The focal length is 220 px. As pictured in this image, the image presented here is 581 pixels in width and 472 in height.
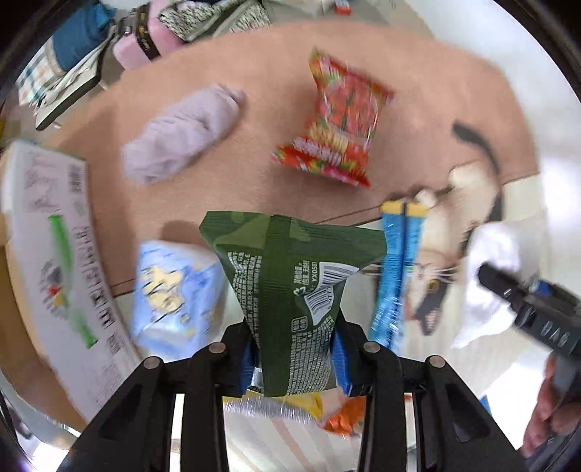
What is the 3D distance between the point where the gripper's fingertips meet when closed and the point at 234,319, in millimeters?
79

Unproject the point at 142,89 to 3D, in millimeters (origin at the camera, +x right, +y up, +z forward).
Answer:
(-153, 161, 146)

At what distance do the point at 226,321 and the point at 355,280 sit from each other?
0.394 ft

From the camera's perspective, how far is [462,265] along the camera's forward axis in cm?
20.7

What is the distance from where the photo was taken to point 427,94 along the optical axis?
179mm

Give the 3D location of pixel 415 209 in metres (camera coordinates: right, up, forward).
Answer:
(0.118, 0.036, 0.189)

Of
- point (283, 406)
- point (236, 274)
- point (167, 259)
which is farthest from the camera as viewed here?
point (283, 406)

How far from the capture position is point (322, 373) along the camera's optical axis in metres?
0.102

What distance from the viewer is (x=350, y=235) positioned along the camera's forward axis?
0.314 feet

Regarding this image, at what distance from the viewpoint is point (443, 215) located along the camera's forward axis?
19.6 centimetres

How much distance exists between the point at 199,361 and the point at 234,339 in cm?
2.0

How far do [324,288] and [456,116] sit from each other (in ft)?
0.929

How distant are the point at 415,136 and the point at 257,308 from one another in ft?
0.722

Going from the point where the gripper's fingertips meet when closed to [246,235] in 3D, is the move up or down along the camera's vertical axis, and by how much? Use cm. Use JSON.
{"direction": "up", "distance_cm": 3.9}

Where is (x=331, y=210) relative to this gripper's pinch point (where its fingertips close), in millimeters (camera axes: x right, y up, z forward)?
(33, 65, 51)

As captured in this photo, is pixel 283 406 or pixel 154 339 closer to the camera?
pixel 154 339

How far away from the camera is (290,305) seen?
0.084m

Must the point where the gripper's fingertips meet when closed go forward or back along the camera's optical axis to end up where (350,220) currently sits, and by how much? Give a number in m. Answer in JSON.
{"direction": "forward", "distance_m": 0.054}

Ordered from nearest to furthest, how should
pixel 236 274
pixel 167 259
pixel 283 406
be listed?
pixel 236 274 < pixel 167 259 < pixel 283 406

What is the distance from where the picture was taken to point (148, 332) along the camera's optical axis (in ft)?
0.494

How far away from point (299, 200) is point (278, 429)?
0.265 metres

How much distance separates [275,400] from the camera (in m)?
0.172

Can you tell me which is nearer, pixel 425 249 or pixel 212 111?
pixel 212 111

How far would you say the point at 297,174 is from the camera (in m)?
0.175

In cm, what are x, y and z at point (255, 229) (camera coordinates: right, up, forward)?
(-1.5, 0.7, 8.9)

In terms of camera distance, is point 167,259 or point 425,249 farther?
point 425,249

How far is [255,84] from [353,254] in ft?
0.579
